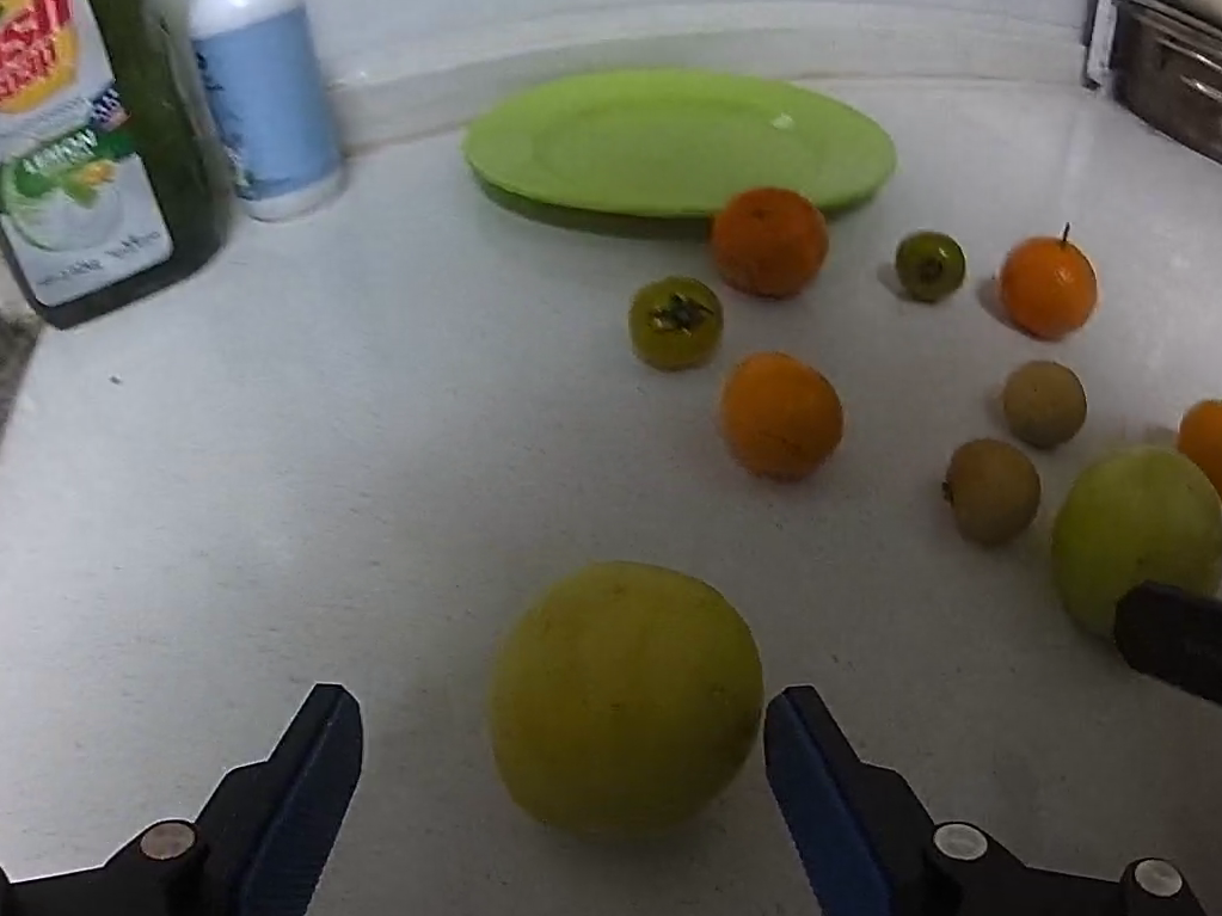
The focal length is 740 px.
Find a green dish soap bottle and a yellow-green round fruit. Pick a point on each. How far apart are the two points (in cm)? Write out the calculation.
Green dish soap bottle: at (77, 102), depth: about 22.7 cm
Yellow-green round fruit: at (627, 692), depth: about 11.0 cm
Difference across the image: about 29.7 cm
Depth difference = 22.7 - 11.0 = 11.7 cm
Distance = sqrt(difference across the image^2 + depth difference^2) = sqrt(29.7^2 + 11.7^2) = 31.9 cm
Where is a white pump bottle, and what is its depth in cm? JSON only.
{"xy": [262, 56], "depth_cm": 27.6}
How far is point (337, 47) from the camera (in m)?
0.361
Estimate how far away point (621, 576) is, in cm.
12.5
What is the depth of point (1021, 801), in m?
0.128
